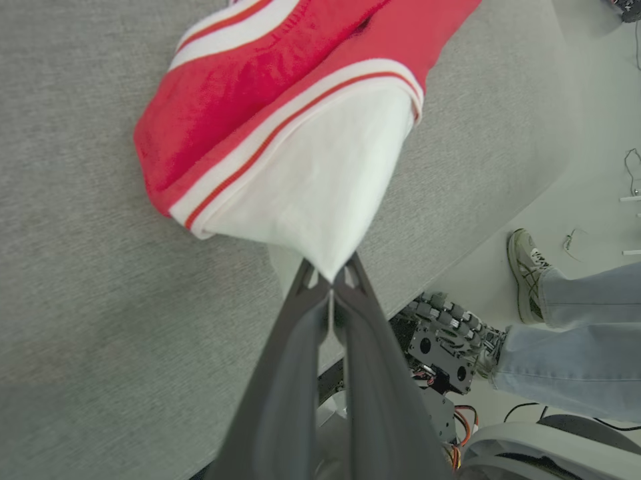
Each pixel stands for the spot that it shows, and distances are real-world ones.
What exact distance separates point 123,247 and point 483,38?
362 millimetres

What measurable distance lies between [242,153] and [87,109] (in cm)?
6.9

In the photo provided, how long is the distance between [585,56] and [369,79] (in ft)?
6.614

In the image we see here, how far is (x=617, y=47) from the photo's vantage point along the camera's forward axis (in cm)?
173.4

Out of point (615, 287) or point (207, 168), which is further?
point (615, 287)

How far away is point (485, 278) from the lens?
896mm

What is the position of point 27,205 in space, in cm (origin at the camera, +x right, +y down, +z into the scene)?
(-11.0, -1.3, 11.8)

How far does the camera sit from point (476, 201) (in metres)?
0.298

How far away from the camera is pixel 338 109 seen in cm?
11.8

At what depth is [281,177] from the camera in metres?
0.115

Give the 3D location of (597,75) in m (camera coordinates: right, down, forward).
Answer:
(1.389, -0.824, 1.538)

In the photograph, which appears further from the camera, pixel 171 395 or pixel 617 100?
pixel 617 100

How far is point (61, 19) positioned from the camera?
12.3cm

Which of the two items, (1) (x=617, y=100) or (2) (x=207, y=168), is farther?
(1) (x=617, y=100)

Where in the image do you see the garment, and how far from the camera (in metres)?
[269, 113], 0.125 metres

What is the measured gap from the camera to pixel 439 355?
516 millimetres

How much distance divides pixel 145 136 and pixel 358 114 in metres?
0.086

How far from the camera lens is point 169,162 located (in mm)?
129
